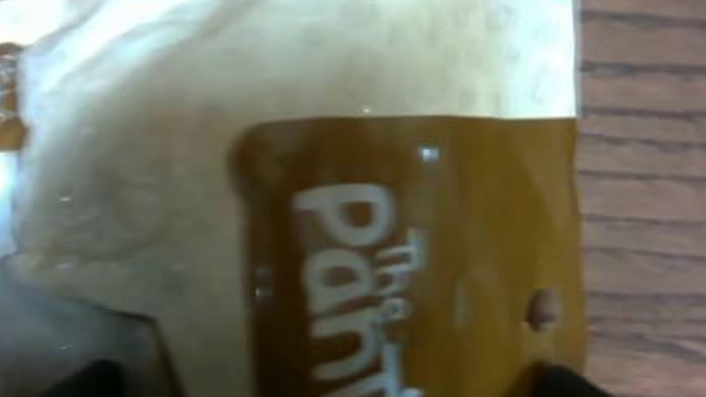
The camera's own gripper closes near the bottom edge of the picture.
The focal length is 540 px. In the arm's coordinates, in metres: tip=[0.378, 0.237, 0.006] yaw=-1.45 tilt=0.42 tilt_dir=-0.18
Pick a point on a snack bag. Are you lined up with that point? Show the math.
Snack bag: at (196, 168)
Where the gripper would land: (333, 391)
Error right in the image ≈ -0.023 m
Error up in the image ≈ 0.039 m
Image right, in the arm's axes = (cos(yaw), sin(yaw)) = (cos(-1.45), sin(-1.45)) = (0.121, -0.993)
Image up, in the arm's axes = (-sin(yaw), cos(yaw)) = (0.993, 0.121)
Move = error right × image right + error up × image up = -0.023 × (0.121, -0.993) + 0.039 × (0.993, 0.121) = (0.036, 0.028) m
Goal = tip + move = (0.378, 0.237) + (0.036, 0.028) = (0.414, 0.265) m
Distance to move = √(0.036² + 0.028²) = 0.046 m
Lined up (within 0.02 m)? 0.046 ≥ 0.02, so no
